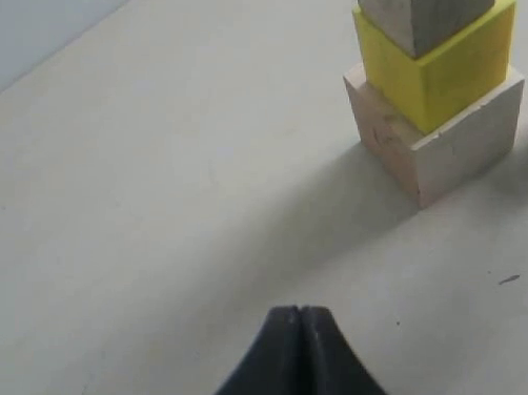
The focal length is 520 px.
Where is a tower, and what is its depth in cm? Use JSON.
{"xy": [439, 138], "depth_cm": 31.0}
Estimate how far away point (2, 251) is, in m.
0.468
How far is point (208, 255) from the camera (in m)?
0.407
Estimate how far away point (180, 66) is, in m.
0.512
